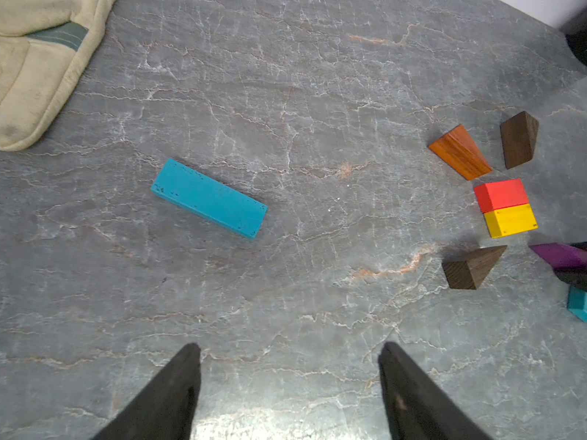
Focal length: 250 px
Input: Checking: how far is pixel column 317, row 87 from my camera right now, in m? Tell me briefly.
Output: The estimated depth of pixel column 317, row 87 from the camera is 0.274 m.
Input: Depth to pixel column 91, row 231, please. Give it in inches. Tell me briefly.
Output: Along the camera's viewing axis, pixel column 91, row 231 is 7.3 in out.
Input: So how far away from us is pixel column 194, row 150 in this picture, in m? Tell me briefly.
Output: From the lens, pixel column 194, row 150 is about 0.222 m away.
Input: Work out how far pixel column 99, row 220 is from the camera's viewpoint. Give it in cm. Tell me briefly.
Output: The depth of pixel column 99, row 220 is 18.9 cm.
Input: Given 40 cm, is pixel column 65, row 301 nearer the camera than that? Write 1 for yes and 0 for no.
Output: 1
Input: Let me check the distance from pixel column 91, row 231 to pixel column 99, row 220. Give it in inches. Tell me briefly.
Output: Pixel column 91, row 231 and pixel column 99, row 220 sit about 0.4 in from each other.
